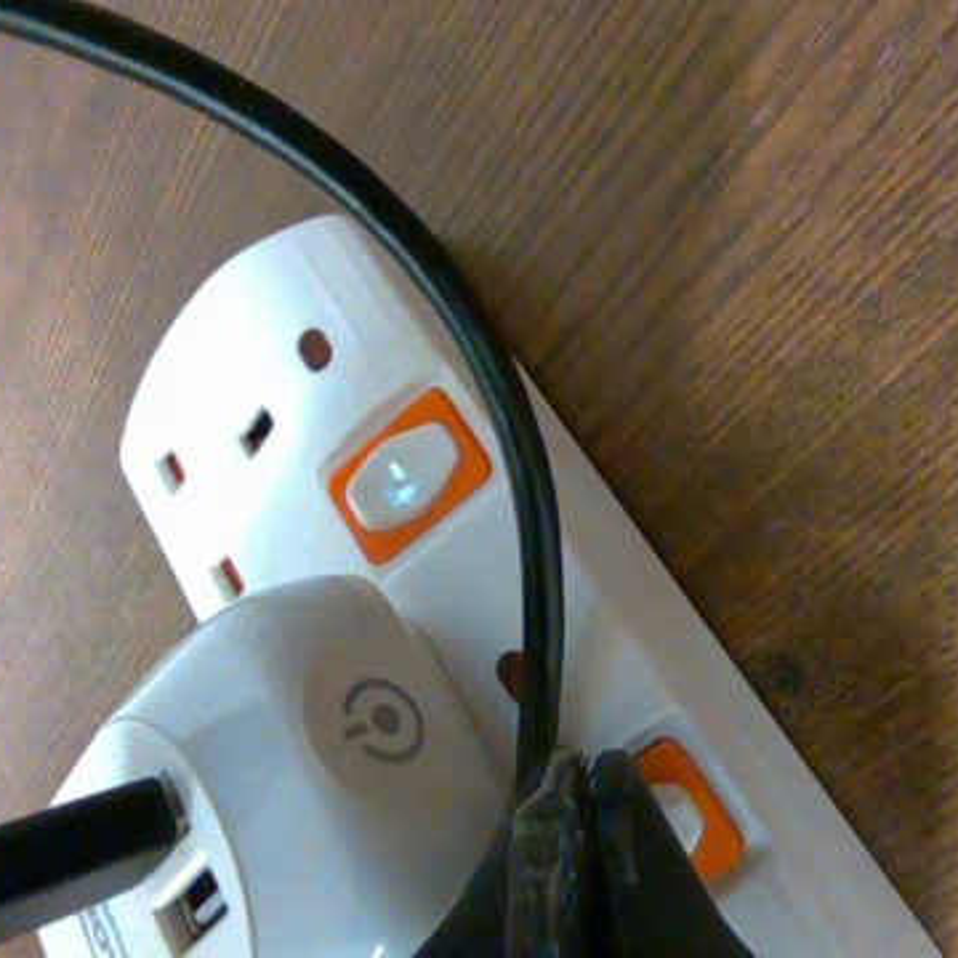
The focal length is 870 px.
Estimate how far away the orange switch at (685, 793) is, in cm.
9.5
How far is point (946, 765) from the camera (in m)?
0.103
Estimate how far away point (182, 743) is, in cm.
8.6
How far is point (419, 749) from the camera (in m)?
0.089
